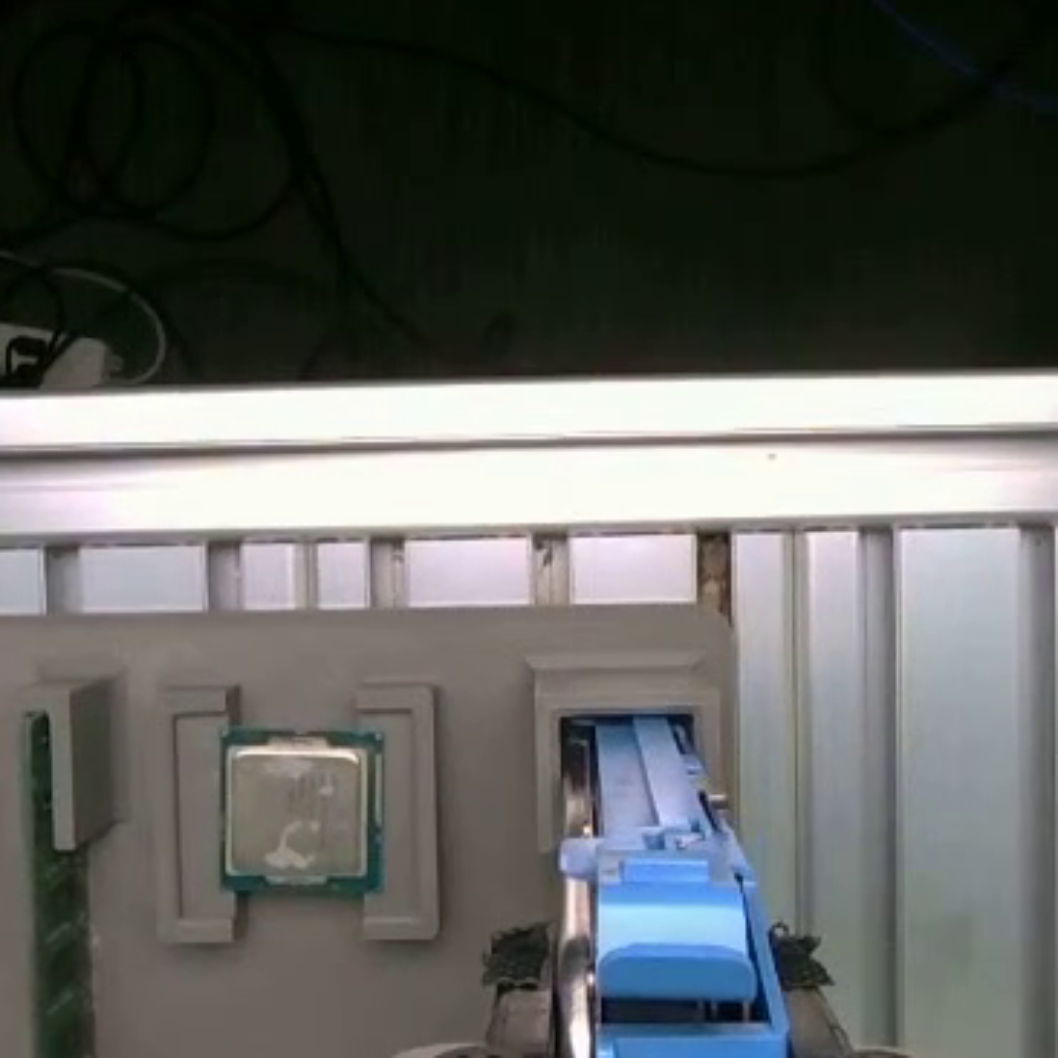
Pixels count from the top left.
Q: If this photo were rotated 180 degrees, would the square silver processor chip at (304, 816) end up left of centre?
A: no
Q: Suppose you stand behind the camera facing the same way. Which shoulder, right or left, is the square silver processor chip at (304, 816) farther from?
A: right
